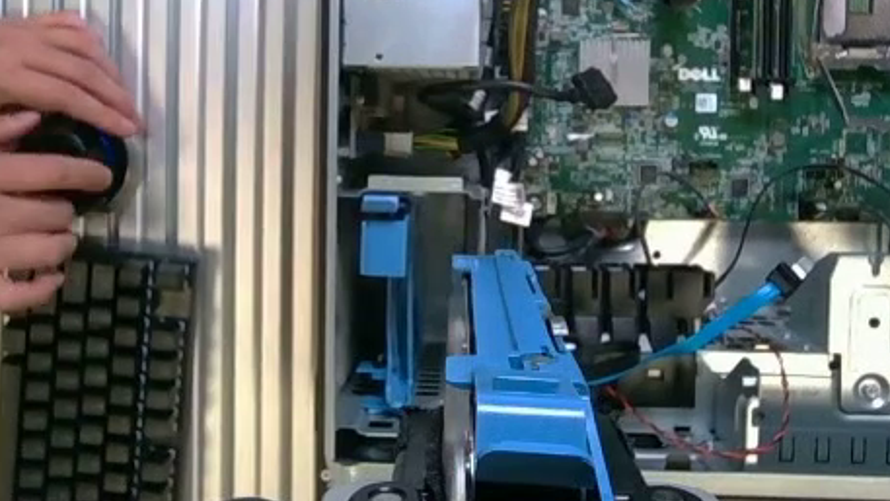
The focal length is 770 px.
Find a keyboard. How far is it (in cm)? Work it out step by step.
Pixel: (86, 427)
Edges: (17, 420), (180, 431)
Size in the image = sqrt((180 - 17)^2 + (431 - 420)^2) = 163 px
Real size: about 10.7 cm
Distance = focal length * real size / size in the image = 770 * 10.7 / 163 = 50.5 cm
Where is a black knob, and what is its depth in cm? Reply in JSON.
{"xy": [86, 154], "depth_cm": 47.4}
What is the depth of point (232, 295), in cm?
52.8
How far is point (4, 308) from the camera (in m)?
0.444
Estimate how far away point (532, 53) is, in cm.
42.0
